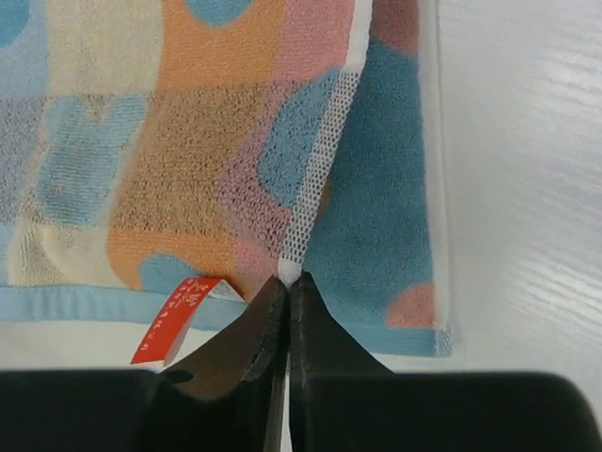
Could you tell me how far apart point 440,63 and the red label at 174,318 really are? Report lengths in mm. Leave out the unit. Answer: 127
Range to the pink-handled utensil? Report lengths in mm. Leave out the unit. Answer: Not in the image.
